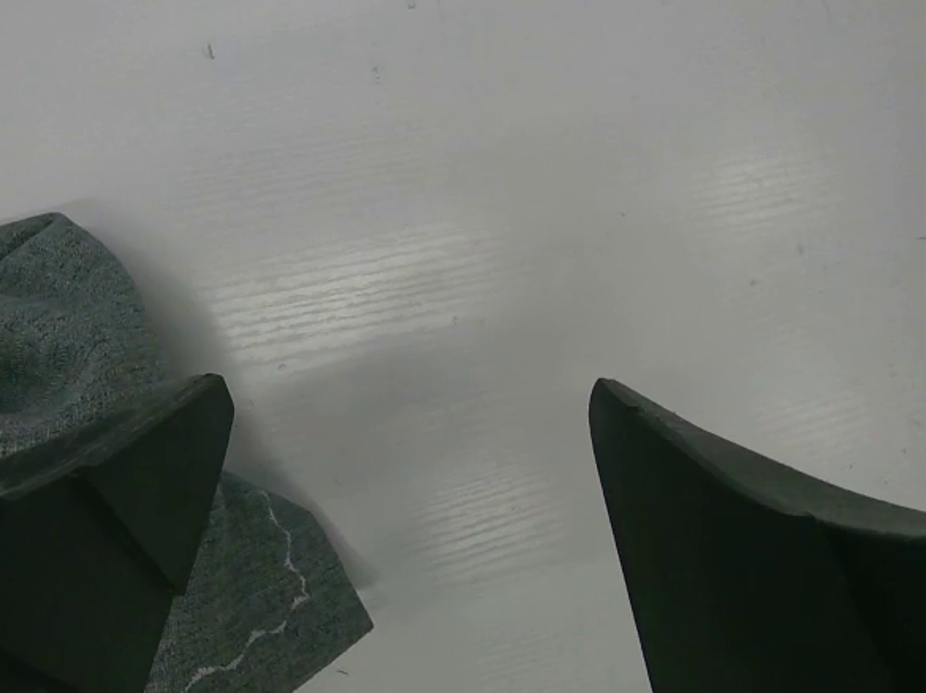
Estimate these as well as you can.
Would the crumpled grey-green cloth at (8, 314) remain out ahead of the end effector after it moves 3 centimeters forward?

Yes

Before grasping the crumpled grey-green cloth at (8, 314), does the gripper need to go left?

Yes

